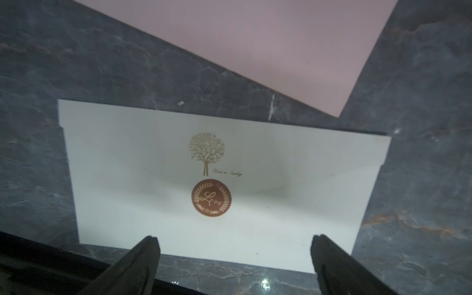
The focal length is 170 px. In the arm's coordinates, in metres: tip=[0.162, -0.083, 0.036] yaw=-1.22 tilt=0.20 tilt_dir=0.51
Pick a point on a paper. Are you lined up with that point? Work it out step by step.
Paper: pixel (154, 163)
Where the gripper would land: (235, 205)
Offset right in the image ≈ -0.060 m
Offset up in the image ≈ 0.031 m
Image right, in the arm's axes = (cos(yaw), sin(yaw)) = (cos(-1.22), sin(-1.22)) = (0.344, -0.939)
Image up, in the arm's axes = (-sin(yaw), cos(yaw)) = (0.939, 0.344)
Move = offset right · image right + offset up · image up = -0.060 · (0.344, -0.939) + 0.031 · (0.939, 0.344) = (0.008, 0.067) m
Goal = tip + move = (0.162, -0.083) + (0.008, 0.067) = (0.170, -0.016) m
Distance to move = √(0.008² + 0.067²) = 0.067 m
Lined up (within 0.02 m)? 0.067 ≥ 0.02, so no
